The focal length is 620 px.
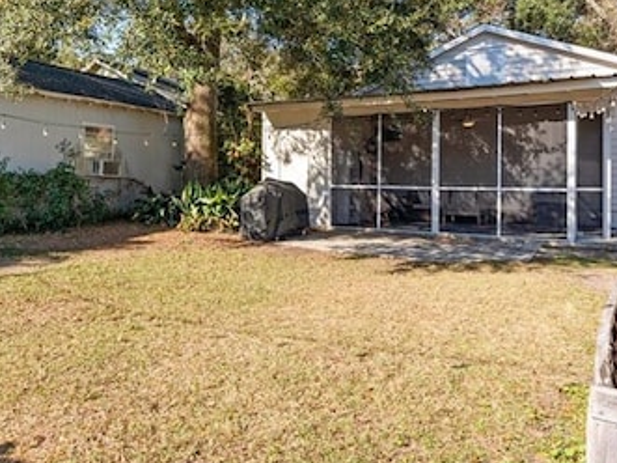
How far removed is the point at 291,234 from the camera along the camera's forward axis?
12187 millimetres

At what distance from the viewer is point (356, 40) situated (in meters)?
8.66

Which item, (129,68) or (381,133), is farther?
(381,133)

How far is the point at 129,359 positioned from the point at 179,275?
3321 mm

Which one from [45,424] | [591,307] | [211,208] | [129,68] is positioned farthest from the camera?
[211,208]

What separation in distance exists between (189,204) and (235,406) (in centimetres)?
890

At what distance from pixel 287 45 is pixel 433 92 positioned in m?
3.27

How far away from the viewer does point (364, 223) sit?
1405 centimetres

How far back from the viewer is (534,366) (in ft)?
16.1

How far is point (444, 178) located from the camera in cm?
1482

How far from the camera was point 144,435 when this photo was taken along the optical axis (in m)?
3.38

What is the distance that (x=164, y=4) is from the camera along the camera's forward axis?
25.5 ft

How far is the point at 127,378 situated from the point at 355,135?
33.4ft

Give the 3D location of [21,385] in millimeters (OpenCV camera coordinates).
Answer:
(-1885, 1010, 3955)

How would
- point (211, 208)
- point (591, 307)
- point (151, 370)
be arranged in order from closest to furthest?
point (151, 370), point (591, 307), point (211, 208)

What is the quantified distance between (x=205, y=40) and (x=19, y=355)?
634 cm

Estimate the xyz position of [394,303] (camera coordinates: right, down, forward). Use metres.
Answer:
(0.87, 0.74, 6.83)

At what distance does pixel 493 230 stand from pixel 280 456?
1082cm

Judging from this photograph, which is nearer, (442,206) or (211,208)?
(211,208)

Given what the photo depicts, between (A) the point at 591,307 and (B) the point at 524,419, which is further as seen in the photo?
(A) the point at 591,307

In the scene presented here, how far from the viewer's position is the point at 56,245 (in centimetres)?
997

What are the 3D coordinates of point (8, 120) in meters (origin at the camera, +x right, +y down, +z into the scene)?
(-6.17, -2.27, 11.95)

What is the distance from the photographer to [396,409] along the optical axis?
3949 mm
